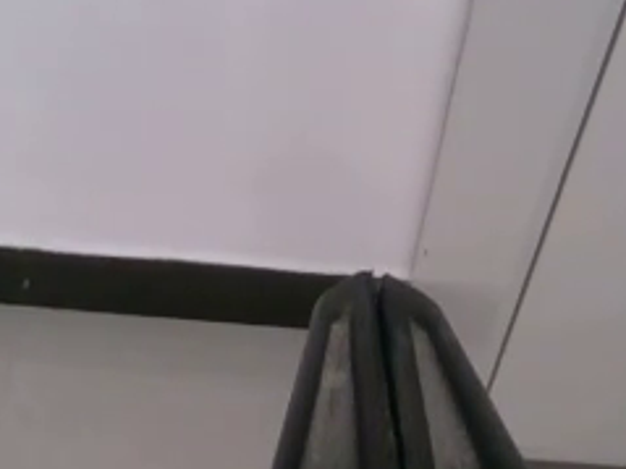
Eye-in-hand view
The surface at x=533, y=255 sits 454 mm from the camera.
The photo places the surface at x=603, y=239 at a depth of 449 mm.
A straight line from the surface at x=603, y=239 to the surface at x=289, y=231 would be 331 mm long.
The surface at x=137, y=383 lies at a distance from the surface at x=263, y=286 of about 137 mm.
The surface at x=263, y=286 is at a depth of 756 mm.
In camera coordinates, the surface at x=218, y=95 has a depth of 662 mm.
